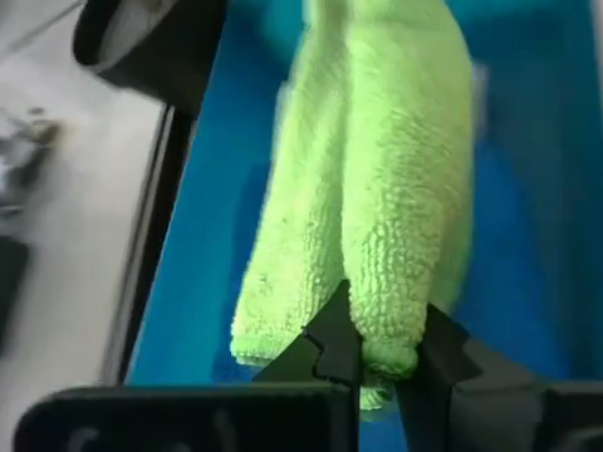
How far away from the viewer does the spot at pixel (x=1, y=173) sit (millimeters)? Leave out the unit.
2461

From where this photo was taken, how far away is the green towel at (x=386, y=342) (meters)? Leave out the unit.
0.07

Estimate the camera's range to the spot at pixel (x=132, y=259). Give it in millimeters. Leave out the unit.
303

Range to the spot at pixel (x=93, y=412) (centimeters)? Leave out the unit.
4

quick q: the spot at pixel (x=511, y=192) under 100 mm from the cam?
no

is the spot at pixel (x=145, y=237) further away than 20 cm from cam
yes

